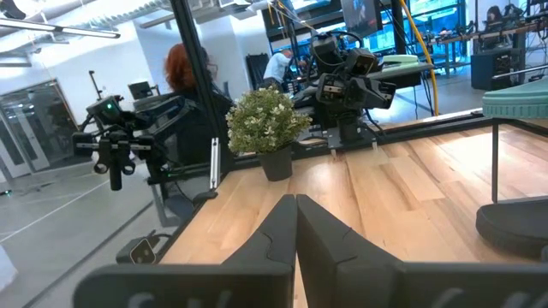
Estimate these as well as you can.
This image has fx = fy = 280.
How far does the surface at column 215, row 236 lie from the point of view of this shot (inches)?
19.5 in

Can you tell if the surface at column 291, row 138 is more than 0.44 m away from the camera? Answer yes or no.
yes

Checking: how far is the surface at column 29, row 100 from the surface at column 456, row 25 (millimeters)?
6404 mm

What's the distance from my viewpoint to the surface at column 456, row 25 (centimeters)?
397.8 cm

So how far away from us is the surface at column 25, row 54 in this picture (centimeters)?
401.7 cm

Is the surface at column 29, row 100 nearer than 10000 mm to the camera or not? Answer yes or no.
yes

